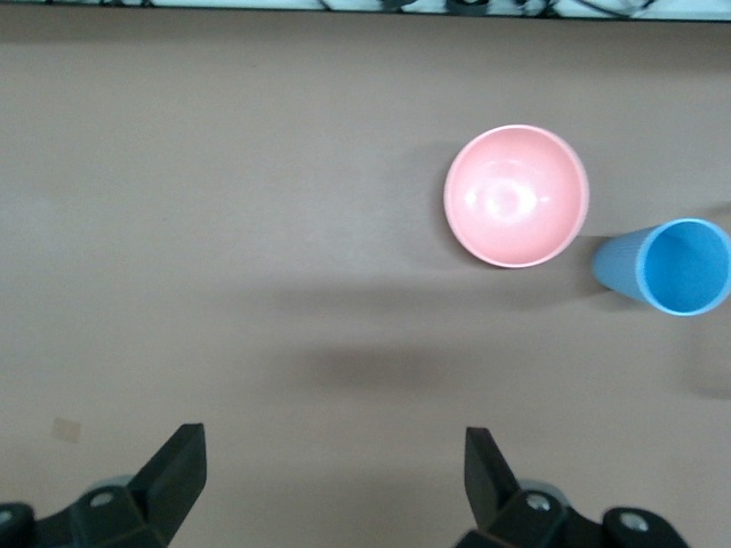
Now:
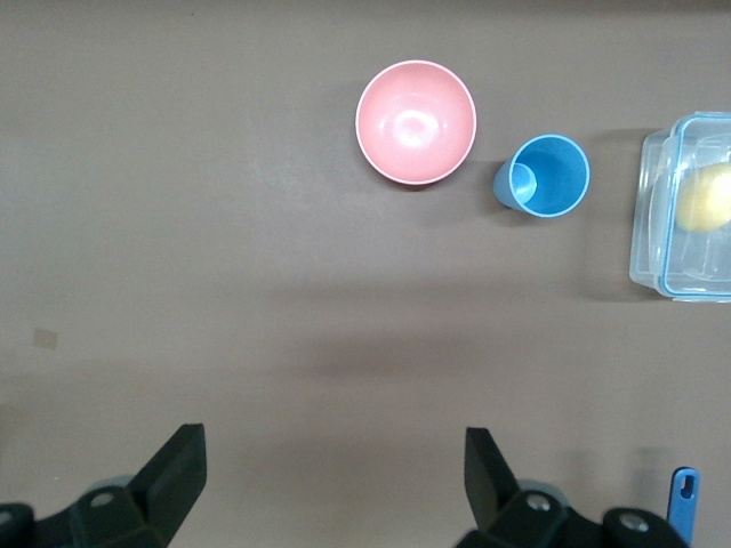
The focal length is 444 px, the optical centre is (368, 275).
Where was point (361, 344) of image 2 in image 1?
[434, 444]
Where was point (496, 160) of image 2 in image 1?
[597, 237]
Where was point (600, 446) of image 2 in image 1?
out of view
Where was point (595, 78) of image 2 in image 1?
[714, 146]
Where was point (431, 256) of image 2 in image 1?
[518, 344]
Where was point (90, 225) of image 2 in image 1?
[125, 298]
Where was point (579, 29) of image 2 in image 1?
[696, 91]
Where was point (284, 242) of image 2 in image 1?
[350, 325]
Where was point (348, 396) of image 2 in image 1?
[416, 504]
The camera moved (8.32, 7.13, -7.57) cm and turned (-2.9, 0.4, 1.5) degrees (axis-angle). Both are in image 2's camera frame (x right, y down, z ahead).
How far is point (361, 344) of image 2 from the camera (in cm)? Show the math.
Same point in image 1: (434, 444)
Lens distortion: small
Without the rotation = (434, 444) rotated by (2.9, -0.4, -1.5) degrees = (434, 417)
Disparity in x = 434 - 361 = 73 px
Pixels from centre = 434 - 368 = 66 px
Depth = (focal length * move right - pixels from centre * move ahead) / disparity = (444 * 8.32 - 66 * (-7.57)) / 73 = (3694.08 - (-499.62)) / 73 = 4193.7 / 73 = 57.4 cm
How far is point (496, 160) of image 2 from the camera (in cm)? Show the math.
Same point in image 1: (597, 237)
Lens distortion: small
Without the rotation = (597, 237) rotated by (2.9, -0.4, -1.5) degrees = (593, 208)
Disparity in x = 593 - 496 = 97 px
Pixels from centre = 593 - 368 = 225 px
Depth = (focal length * move right - pixels from centre * move ahead) / disparity = (444 * 8.32 - 225 * (-7.57)) / 97 = (3694.08 - (-1703.25)) / 97 = 5397.33 / 97 = 55.6 cm
